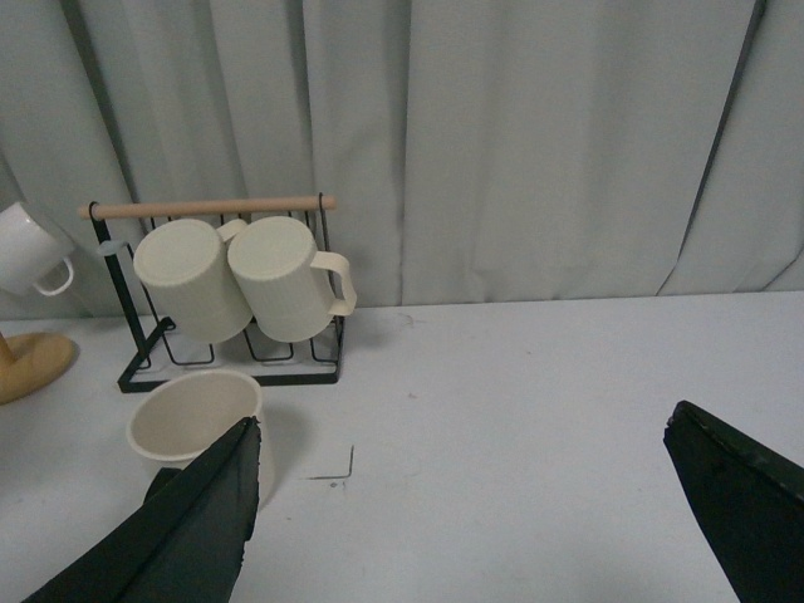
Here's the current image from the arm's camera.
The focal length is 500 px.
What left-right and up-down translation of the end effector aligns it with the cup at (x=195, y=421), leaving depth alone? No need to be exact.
left 18 centimeters, down 21 centimeters
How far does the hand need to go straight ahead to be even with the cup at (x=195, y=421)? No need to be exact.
23 centimeters
